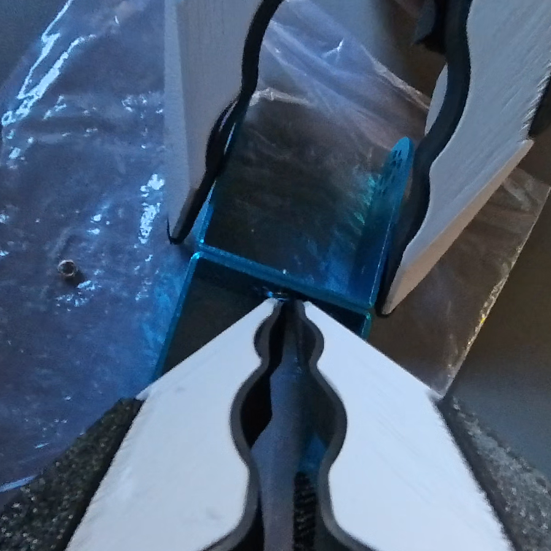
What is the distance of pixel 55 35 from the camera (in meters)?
0.175

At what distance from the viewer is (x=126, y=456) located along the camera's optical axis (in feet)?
0.261

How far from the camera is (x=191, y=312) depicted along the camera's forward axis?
6.36 inches

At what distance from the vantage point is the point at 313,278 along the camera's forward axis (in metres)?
0.174

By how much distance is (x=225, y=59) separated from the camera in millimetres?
131

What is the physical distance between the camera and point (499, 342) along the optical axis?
7.24 inches

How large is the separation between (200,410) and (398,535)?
0.139ft

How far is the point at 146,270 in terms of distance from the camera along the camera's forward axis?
0.162 metres

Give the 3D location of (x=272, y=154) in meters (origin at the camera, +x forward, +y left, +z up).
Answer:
(0.182, 0.001, 0.039)

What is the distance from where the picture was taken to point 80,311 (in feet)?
0.506

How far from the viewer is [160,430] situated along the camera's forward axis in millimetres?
85

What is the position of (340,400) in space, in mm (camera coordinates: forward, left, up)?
(92, -13, -25)

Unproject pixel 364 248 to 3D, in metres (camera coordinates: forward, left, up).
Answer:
(0.174, -0.031, 0.007)
